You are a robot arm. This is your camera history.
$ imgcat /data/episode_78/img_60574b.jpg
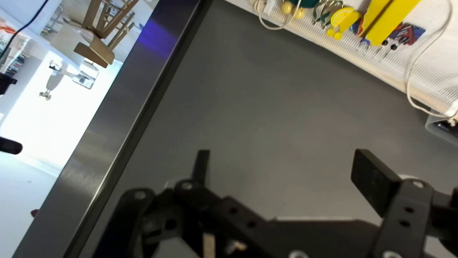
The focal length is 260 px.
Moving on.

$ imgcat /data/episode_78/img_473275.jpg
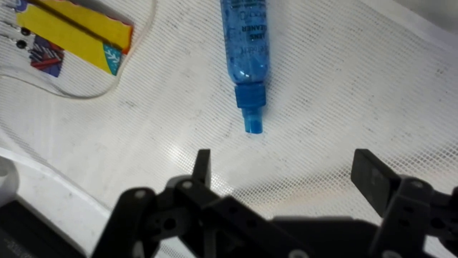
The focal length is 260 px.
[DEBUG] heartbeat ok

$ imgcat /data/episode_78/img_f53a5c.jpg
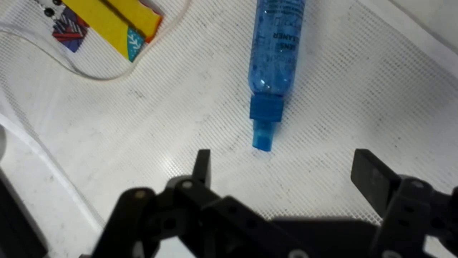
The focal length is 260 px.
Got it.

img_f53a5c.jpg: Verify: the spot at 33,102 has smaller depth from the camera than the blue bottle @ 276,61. no
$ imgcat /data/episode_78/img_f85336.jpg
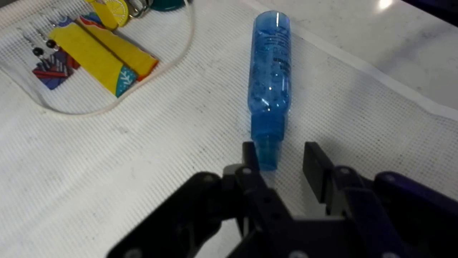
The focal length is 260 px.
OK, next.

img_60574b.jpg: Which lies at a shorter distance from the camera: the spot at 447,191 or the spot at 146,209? the spot at 146,209
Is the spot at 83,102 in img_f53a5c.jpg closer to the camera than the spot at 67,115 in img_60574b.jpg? yes
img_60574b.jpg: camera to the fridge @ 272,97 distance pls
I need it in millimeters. around 445 mm
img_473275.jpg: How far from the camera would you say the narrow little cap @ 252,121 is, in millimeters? around 205 mm
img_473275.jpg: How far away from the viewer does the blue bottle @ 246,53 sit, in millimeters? around 185 mm
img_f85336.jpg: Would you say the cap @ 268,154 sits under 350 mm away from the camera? yes
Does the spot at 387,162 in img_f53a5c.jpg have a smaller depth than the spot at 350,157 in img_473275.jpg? yes
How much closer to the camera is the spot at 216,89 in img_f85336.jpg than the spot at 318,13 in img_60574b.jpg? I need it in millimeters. 142 mm
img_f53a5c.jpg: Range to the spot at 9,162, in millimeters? around 276 mm
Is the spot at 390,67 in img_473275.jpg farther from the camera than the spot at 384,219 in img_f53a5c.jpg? yes
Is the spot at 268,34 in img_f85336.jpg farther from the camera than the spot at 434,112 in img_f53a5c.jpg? yes
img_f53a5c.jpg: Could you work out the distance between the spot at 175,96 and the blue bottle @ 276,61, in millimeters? around 91 mm
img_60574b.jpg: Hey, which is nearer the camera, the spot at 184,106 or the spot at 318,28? the spot at 318,28
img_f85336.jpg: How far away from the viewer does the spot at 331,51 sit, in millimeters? around 219 mm
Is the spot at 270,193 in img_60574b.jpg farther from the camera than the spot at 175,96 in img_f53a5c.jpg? yes
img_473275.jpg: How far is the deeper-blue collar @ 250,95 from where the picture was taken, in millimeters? around 195 mm
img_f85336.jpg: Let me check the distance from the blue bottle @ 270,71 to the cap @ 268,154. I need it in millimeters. around 61 mm
